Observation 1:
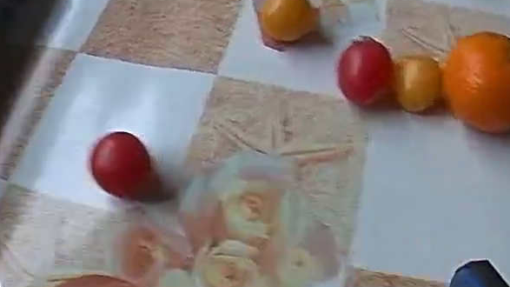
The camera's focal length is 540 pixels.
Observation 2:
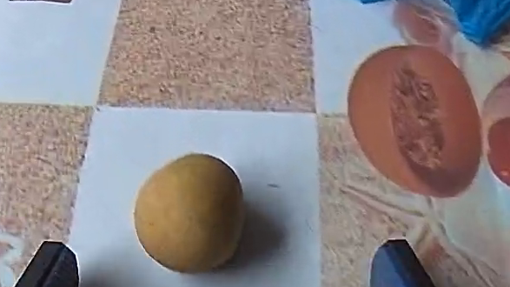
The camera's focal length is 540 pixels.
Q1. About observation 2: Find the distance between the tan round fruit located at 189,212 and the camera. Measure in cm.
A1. 11.1 cm

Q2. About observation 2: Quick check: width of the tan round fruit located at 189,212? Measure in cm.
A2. 2.5 cm

